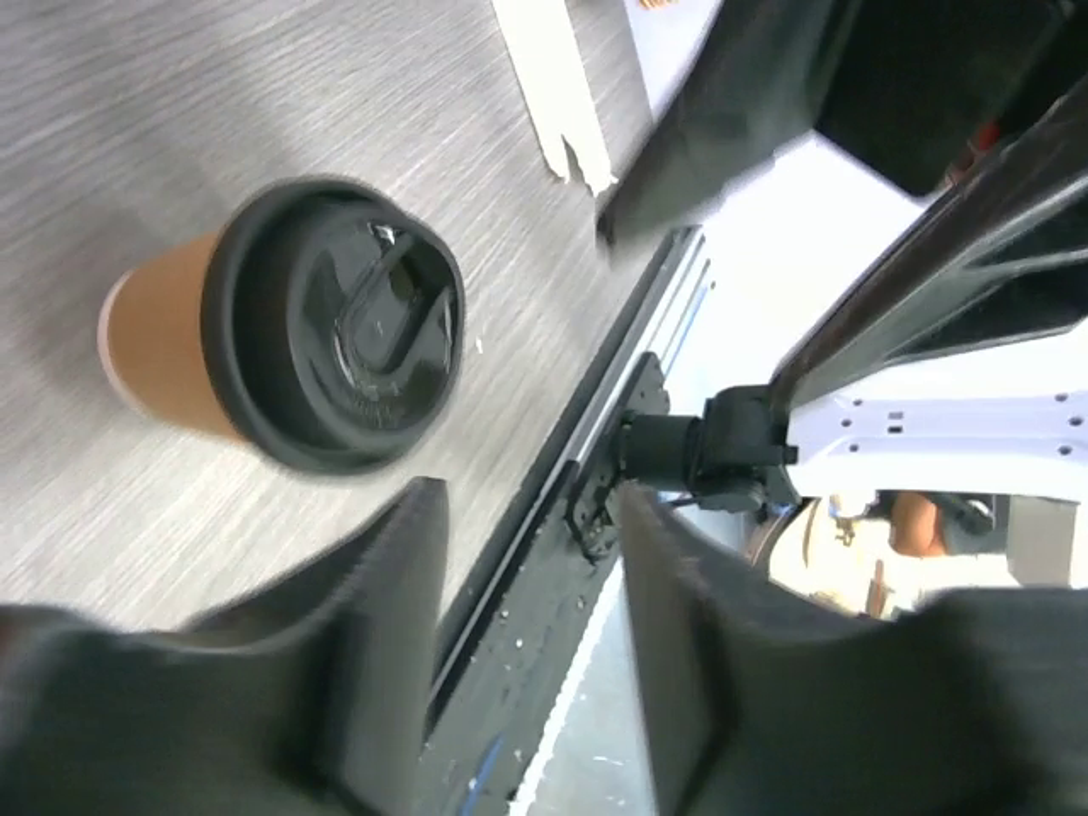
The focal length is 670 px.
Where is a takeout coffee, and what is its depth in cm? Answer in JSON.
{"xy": [204, 349], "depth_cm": 16.5}
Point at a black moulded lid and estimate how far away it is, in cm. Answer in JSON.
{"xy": [340, 323], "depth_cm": 18.0}
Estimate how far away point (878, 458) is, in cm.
42.5
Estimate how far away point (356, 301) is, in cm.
18.4
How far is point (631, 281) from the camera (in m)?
0.586
